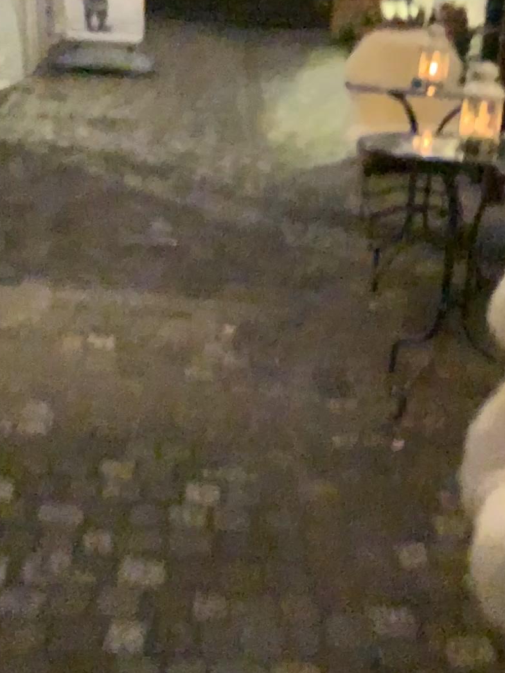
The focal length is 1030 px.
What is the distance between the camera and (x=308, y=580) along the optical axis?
85.0 inches

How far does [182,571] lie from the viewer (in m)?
2.16

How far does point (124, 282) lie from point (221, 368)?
773mm

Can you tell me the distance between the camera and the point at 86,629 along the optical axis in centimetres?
197

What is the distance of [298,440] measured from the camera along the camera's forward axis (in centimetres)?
272

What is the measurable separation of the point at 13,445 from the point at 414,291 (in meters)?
1.74

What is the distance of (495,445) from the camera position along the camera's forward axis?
1761 mm

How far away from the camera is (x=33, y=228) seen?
166 inches

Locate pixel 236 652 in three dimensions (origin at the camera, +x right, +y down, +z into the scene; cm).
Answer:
(-3, 59, 194)

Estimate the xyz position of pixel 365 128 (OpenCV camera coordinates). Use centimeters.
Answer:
(51, -95, 464)

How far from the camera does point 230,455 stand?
263 cm

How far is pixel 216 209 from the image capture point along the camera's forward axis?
4666mm

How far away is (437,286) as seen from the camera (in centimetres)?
294

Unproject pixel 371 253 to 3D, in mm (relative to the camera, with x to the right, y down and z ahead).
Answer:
(483, -340, 4187)
